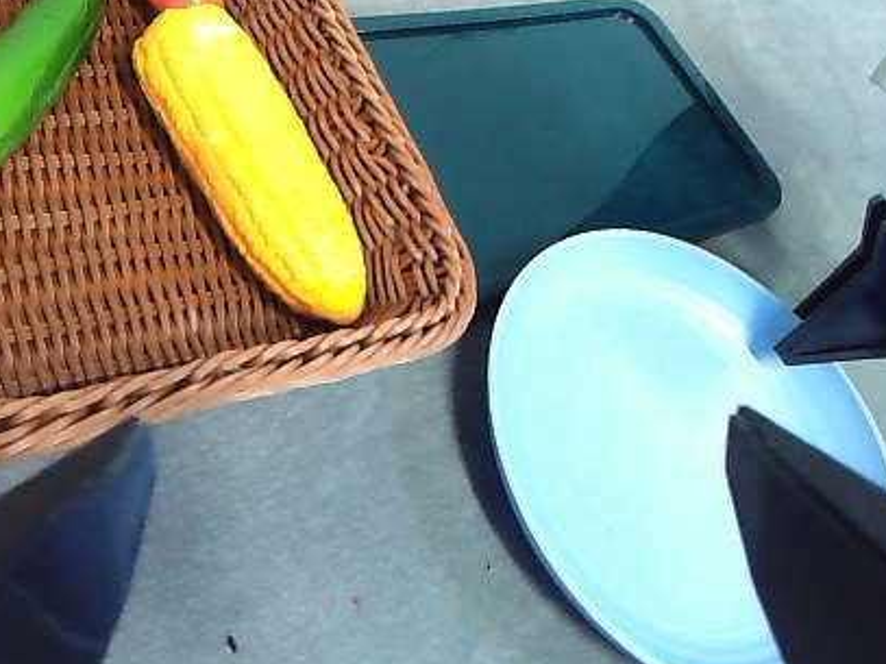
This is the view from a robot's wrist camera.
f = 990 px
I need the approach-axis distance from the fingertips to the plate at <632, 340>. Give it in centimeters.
Counting only the direction the gripper points, the plate at <632, 340> is ahead of the jaw tips by 29.1 cm.

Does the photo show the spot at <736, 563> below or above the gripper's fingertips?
In the photo, the spot at <736, 563> is below the gripper's fingertips.

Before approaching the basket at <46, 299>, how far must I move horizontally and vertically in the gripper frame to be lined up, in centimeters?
The in-plane displacement from the gripper axis to the basket at <46, 299> amounts to 13.3 cm left and 7.6 cm down.

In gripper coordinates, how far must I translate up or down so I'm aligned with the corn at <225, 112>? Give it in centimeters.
The TCP, moving up or down in gripper coordinates to center on the corn at <225, 112>, needs to go 2.3 cm down.

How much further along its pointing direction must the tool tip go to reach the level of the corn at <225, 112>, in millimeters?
Moving straight along its axis, the tool tip reaches the level of the corn at <225, 112> after 238 mm.

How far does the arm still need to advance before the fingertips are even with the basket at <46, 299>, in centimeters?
The gripper's remaining advance to be level with the basket at <46, 299> is 19.4 cm.

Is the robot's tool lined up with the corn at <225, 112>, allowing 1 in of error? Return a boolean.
False

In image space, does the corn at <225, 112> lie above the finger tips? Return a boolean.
True.

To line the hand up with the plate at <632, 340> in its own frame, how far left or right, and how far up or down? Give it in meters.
In the tool frame, pointing the fingers straight at the plate at <632, 340> calls for a shift of 0.084 m right and 0.144 m down.

